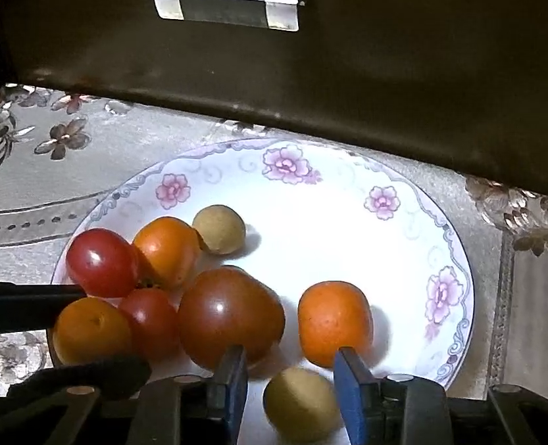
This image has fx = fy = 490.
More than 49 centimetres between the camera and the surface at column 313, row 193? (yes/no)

No.

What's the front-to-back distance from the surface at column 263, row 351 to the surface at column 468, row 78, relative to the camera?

6.0 centimetres.

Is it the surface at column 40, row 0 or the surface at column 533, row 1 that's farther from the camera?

The surface at column 40, row 0.

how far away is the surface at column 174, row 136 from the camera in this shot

31.1 centimetres.

